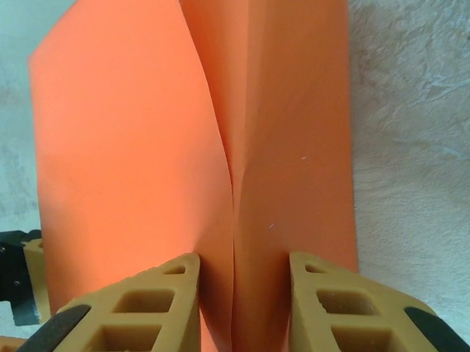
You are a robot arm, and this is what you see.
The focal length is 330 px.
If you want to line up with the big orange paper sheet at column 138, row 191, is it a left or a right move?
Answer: Going by the photo, left.
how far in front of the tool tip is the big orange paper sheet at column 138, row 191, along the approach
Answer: I'd say 0.7 inches.
